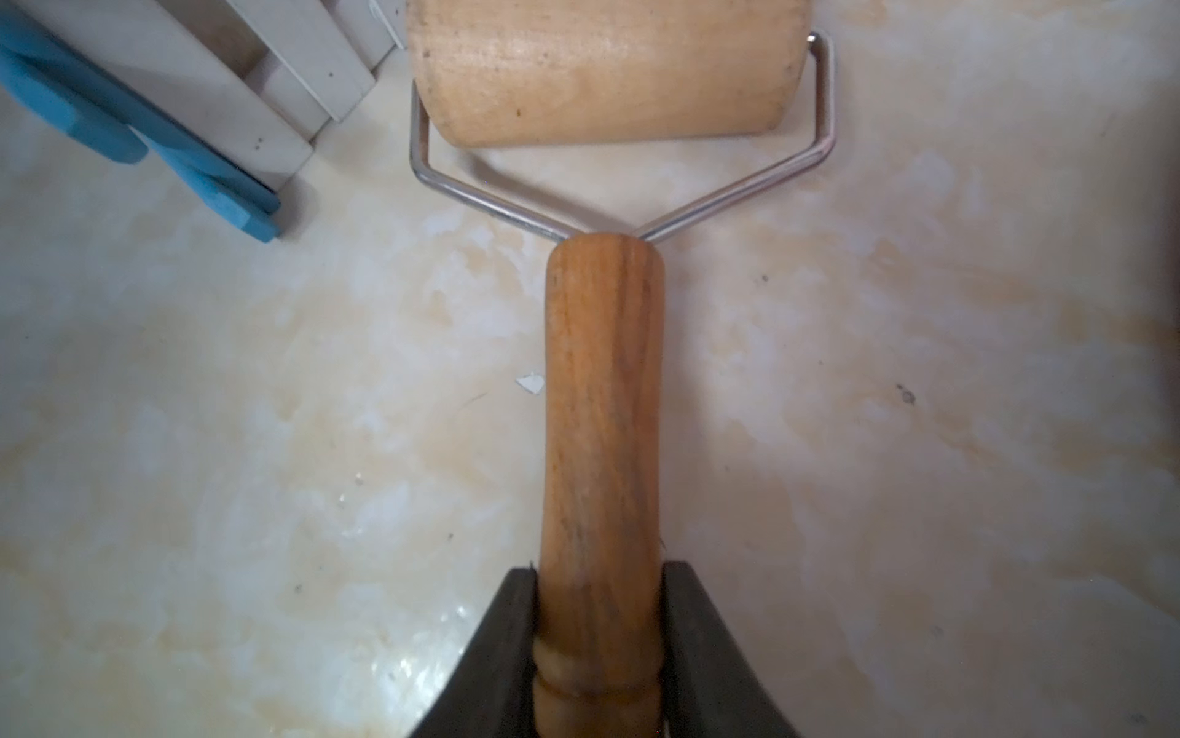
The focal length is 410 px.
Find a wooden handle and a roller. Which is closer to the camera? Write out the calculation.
Wooden handle: pixel (596, 647), depth ≈ 7.6 cm
Roller: pixel (526, 70), depth ≈ 10.5 cm
Comparison: 7.6 < 10.5
Closer: wooden handle
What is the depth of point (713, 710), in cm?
6.0
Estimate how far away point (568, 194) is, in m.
0.129
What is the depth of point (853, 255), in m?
0.117
